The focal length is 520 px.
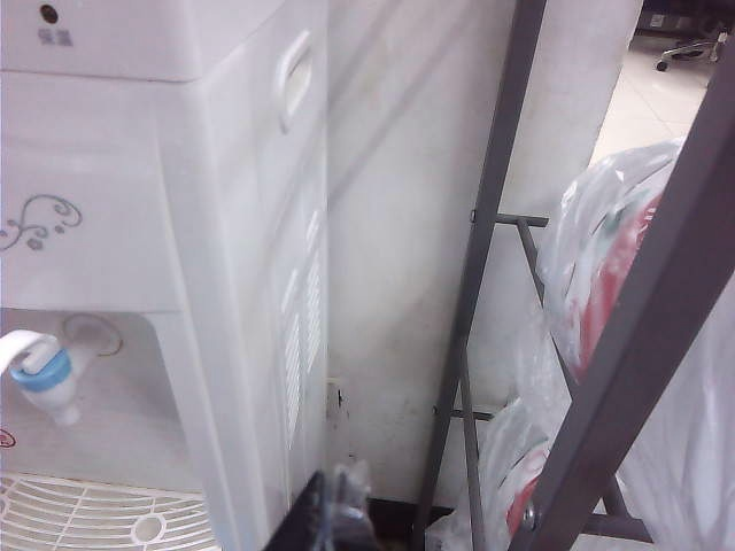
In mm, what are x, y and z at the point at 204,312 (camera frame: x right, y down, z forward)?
(-76, 18, 236)

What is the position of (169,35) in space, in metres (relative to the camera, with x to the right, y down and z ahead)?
(-0.065, -0.076, 0.166)

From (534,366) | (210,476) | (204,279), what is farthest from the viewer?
(534,366)

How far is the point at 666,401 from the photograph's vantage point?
21.9cm

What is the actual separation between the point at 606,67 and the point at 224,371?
0.387 metres

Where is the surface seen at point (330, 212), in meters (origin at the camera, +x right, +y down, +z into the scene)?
(-0.045, -0.063, 0.539)

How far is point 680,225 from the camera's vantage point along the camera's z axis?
145 millimetres

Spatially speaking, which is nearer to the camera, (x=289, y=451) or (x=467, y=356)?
(x=289, y=451)

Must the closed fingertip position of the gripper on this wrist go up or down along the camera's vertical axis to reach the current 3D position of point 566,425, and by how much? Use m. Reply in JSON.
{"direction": "down", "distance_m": 0.026}

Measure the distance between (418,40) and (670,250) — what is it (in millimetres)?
348

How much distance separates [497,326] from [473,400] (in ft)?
0.417

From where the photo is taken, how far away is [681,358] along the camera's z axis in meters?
0.172

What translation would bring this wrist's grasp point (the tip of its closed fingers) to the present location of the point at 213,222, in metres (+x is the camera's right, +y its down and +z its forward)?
(-0.056, -0.058, 0.114)

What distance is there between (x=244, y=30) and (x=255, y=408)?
7.83 inches

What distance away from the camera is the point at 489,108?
46.6 centimetres

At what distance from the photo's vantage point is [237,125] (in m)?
0.222

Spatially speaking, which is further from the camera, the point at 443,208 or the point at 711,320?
the point at 443,208

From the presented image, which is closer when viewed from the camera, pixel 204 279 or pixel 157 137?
pixel 157 137

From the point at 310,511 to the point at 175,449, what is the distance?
31.1 centimetres

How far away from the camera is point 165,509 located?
39.2cm

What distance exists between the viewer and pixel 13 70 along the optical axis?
0.560 ft

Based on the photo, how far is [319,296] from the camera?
0.535m

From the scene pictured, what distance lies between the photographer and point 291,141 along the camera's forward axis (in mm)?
332

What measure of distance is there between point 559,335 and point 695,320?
0.201 meters

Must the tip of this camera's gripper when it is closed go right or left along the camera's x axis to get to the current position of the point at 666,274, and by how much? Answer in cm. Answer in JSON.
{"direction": "right", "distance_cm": 9.5}

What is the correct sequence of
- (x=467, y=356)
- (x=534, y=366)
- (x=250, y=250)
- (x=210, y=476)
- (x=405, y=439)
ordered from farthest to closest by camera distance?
1. (x=405, y=439)
2. (x=467, y=356)
3. (x=534, y=366)
4. (x=210, y=476)
5. (x=250, y=250)

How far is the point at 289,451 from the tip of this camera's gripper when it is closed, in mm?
363
